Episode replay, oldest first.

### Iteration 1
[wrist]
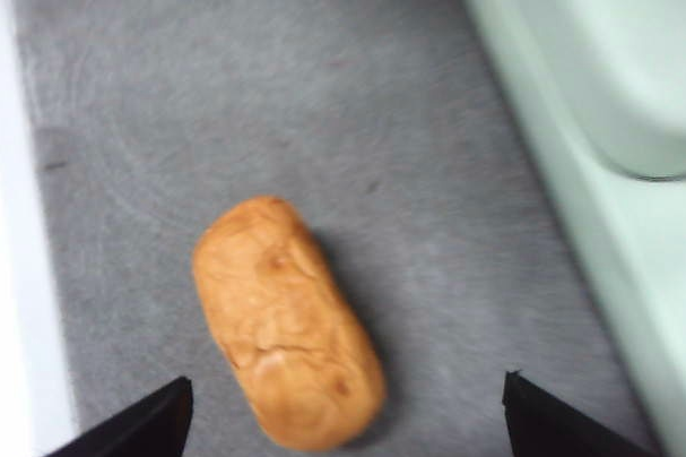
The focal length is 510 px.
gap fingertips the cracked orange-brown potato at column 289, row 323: 4.9 cm

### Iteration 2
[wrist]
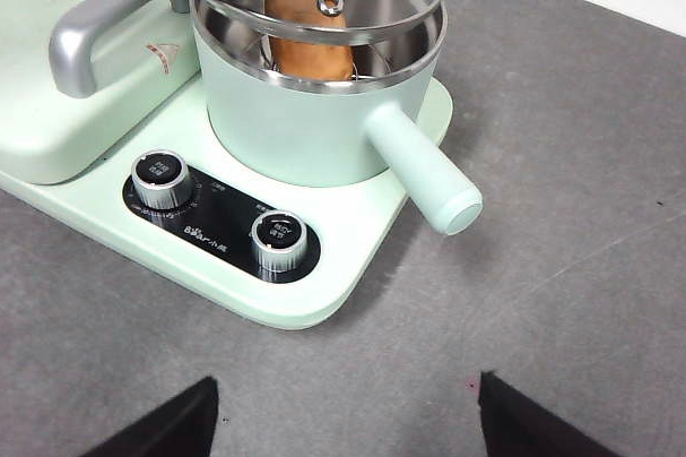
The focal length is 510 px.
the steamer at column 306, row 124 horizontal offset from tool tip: 2.5 cm to the left
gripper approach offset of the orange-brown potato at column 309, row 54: 23.3 cm
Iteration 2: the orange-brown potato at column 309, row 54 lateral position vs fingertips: 2.4 cm to the left
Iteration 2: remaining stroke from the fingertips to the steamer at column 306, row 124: 20.7 cm
